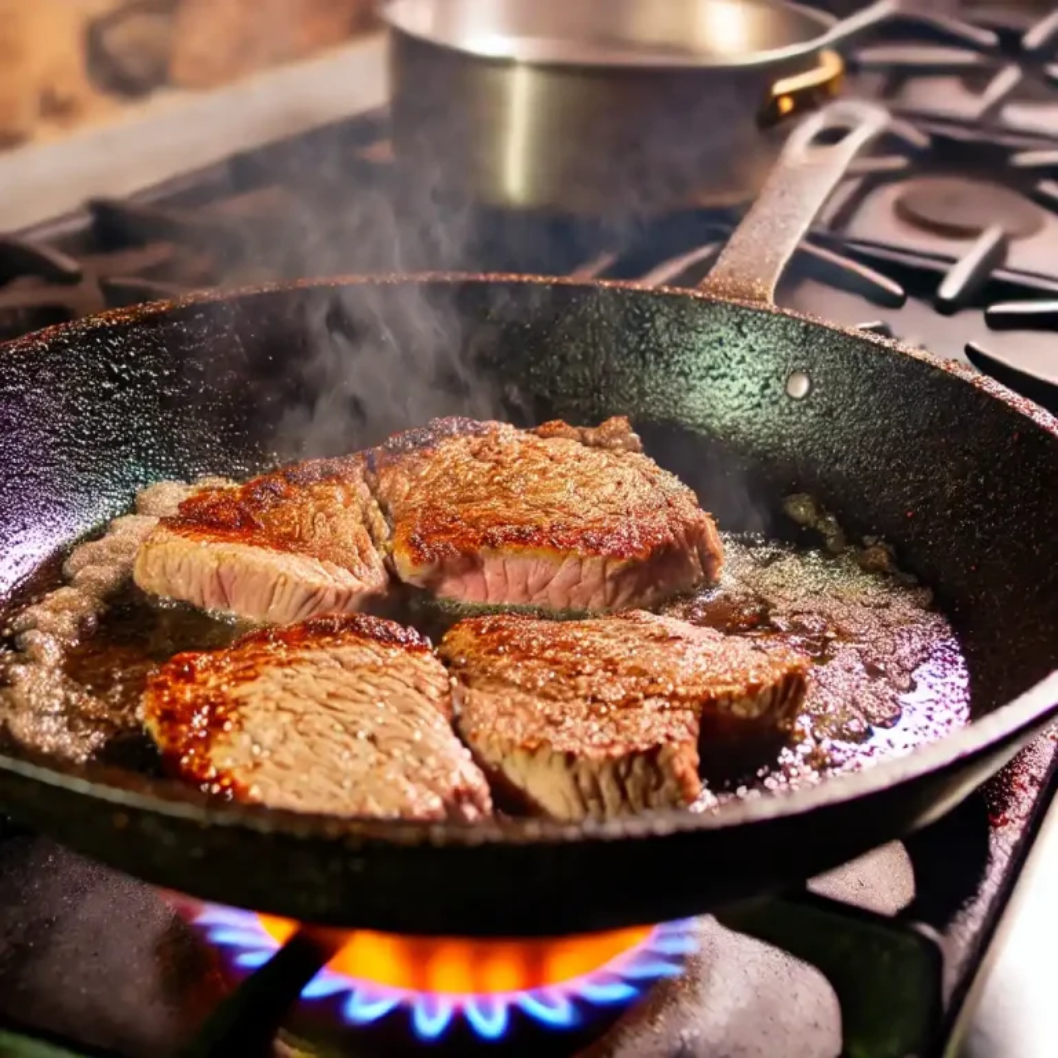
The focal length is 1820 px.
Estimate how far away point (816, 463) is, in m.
0.615
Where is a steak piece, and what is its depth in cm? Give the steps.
Position in the image: (610, 706)
Endpoints: (456, 711), (801, 700)
Apparent span = √((801 - 456)² + (711 - 700)²) = 345 px
Actual span ≈ 8.9 cm
Distance = focal length · actual span / apparent span = 1820 · 8.9 / 345 = 47.0 cm
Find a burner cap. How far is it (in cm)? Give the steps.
Position in the image: (967, 207)
Endpoints: (897, 199), (1042, 216)
Apparent span = √((1042 - 897)² + (216 - 199)²) = 146 px
Actual span ≈ 6.6 cm
Distance = focal length · actual span / apparent span = 1820 · 6.6 / 146 = 82.3 cm
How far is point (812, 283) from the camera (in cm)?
75.2
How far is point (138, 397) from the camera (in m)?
0.604
